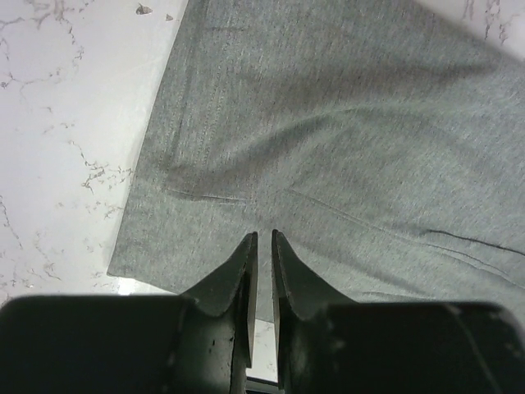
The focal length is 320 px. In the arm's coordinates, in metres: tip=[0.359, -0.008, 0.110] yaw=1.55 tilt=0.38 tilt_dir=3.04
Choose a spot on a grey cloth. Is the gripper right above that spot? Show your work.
Grey cloth: at (354, 126)
Where the gripper would land: (260, 159)
Error right in the image ≈ 0.066 m
Error up in the image ≈ 0.023 m
Image right, in the arm's axes = (cos(yaw), sin(yaw)) = (cos(1.55), sin(1.55)) = (0.021, 1.000)
Image up, in the arm's axes = (-sin(yaw), cos(yaw)) = (-1.000, 0.021)
Move = error right × image right + error up × image up = 0.066 × (0.021, 1.000) + 0.023 × (-1.000, 0.021) = (-0.022, 0.066) m
New position = tip + move = (0.359, -0.008) + (-0.022, 0.066) = (0.337, 0.058) m
Distance to move = √((-0.022)² + 0.066²) = 0.070 m
Lined up (within 0.02 m)? 0.070 ≥ 0.02, so no
